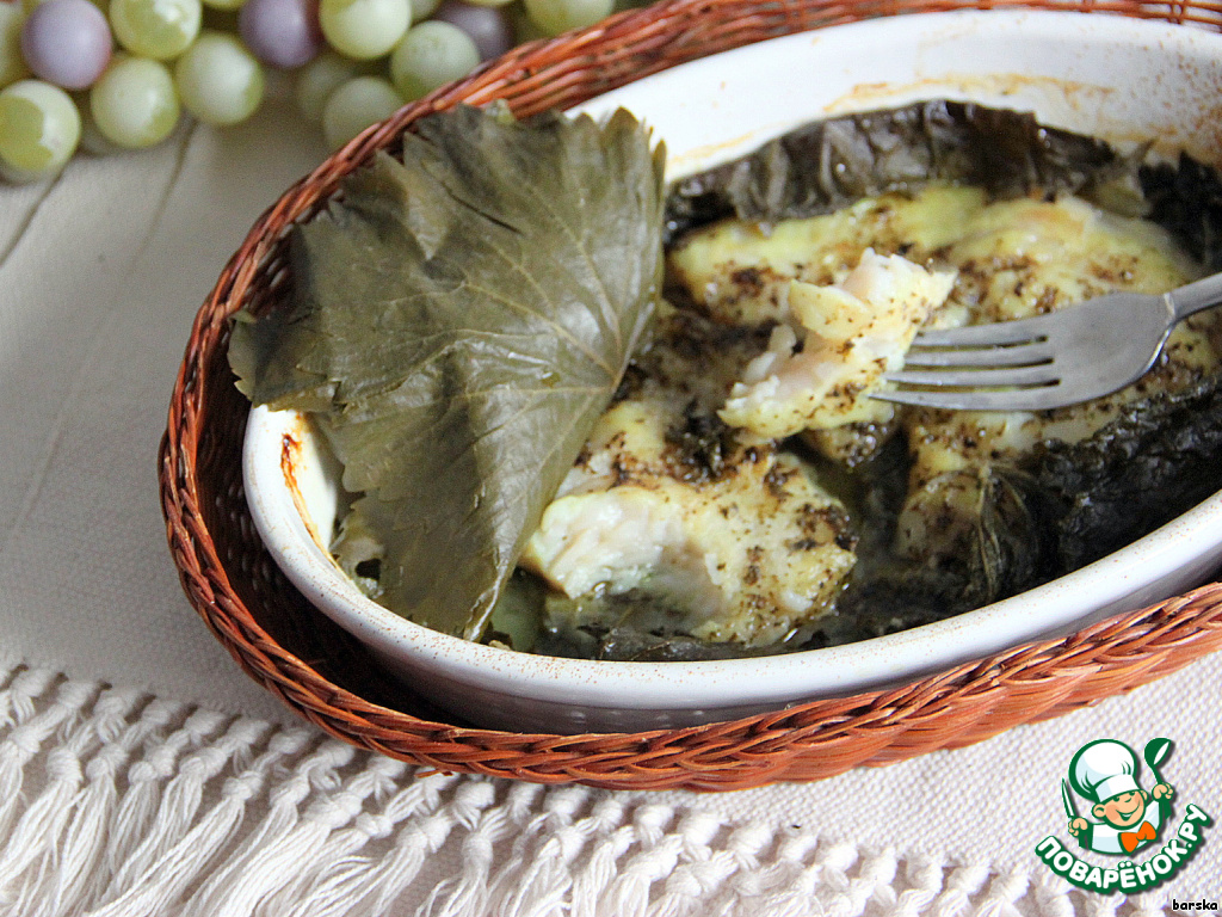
[request] Distance, point (4, 665) to the green grape at (218, 80)?
[reply] 0.161m.
[request] How far do you reckon point (88, 715) is from the dark cooked grape leaf at (464, 339)?
[reply] 0.113m.
[request] What's the z-distance of the green grape at (218, 80) from the camera?
[reply] 0.455m.
[request] What's the range from the camera to the dark cooked grape leaf at (464, 339)?
[reply] 0.384m.
[request] What distance is point (566, 385) from the camera at?
[reply] 0.394m.
[request] how much further is point (207, 252) than point (88, 715) from the cam
[reply] 0.085m.
[request] Estimate the distance between the camera and point (4, 665).
[reply] 0.383m.
